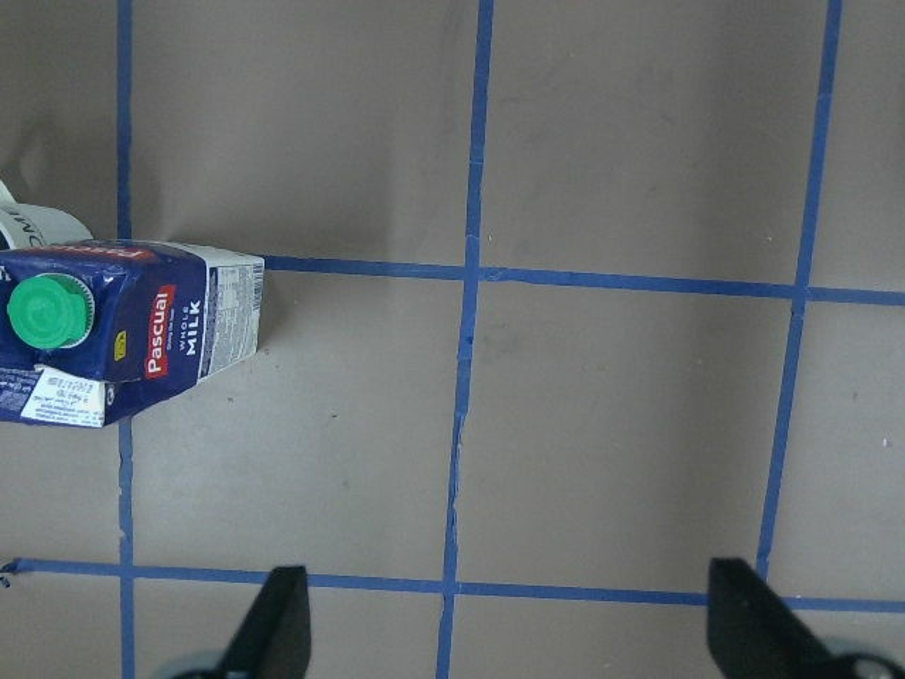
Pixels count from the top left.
In the left-right direction, the green cap is displaced from the claw by 180 mm left.
The fingertips would draw even with the green cap after a forward move of 119 mm.
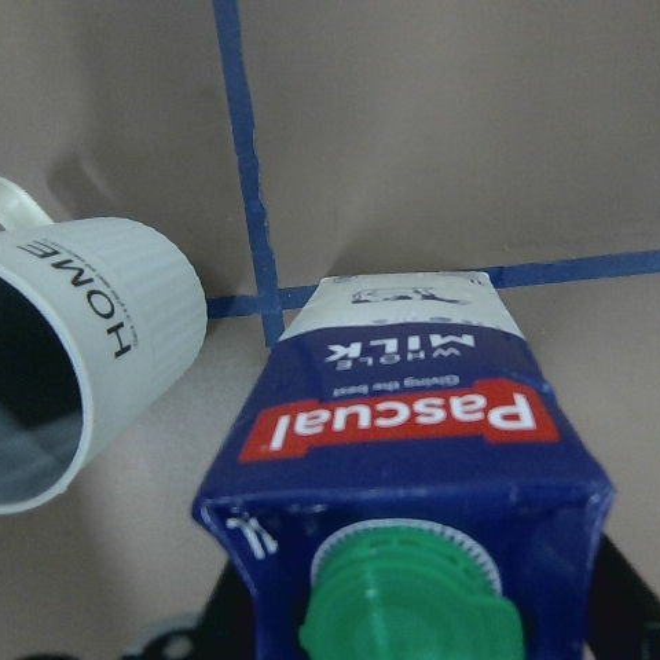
In the left-right direction, the green cap is displaced from the claw by 7 mm left.
